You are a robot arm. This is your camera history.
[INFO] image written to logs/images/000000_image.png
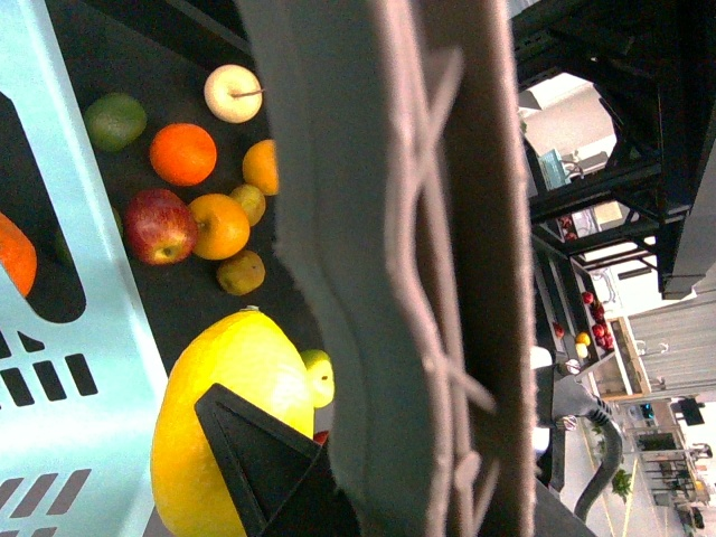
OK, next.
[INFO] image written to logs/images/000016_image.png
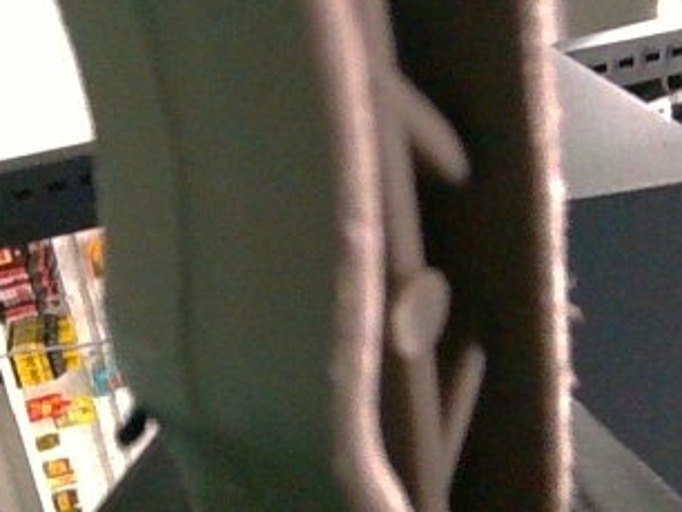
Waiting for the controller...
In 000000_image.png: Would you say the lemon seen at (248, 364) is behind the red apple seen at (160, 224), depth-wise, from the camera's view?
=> No
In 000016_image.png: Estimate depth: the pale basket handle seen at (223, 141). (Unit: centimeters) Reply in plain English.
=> 5.3 centimeters, roughly.
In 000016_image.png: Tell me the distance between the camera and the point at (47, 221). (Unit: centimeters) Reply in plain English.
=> The camera is 65.0 centimeters from the point at (47, 221).
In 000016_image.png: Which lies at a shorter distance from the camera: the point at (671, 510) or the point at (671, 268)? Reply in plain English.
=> The point at (671, 510) is nearer.
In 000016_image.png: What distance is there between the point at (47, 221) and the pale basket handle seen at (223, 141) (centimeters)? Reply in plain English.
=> Straight line: 63.3 centimeters.
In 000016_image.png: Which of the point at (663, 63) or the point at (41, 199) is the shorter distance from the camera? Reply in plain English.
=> Going with the point at (41, 199).
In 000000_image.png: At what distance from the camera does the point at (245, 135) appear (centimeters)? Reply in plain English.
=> Somewhere near 69.5 centimeters.
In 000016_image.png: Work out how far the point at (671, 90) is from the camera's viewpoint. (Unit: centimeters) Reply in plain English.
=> Close to 77.3 centimeters.
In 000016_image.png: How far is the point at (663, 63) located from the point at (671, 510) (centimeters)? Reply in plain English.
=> My estimate is 72.9 centimeters.
